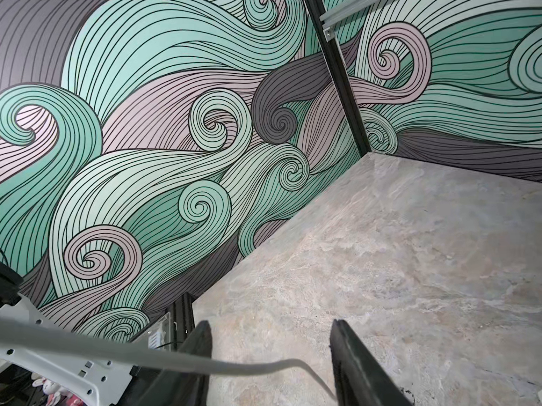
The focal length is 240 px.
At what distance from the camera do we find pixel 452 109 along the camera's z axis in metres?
0.507

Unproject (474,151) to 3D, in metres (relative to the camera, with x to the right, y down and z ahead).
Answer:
(0.448, -0.107, 0.518)

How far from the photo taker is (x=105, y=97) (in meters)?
0.521

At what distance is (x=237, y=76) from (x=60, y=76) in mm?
378

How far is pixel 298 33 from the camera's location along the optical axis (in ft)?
2.092

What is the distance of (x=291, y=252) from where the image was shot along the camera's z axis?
2.052 ft

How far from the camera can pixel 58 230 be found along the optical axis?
563mm

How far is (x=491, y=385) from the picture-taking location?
0.286 m

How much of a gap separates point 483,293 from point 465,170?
28.7cm

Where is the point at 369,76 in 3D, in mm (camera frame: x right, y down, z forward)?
(268, -324, 637)

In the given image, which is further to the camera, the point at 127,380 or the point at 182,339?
the point at 182,339

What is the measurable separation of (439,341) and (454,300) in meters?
0.067

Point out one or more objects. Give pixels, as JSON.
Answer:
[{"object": "white lead", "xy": [70, 345]}]

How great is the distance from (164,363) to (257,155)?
0.651 m

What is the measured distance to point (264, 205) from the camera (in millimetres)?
755

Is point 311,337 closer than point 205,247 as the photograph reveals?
Yes

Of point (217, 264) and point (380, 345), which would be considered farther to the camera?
point (217, 264)

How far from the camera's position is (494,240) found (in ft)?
1.306
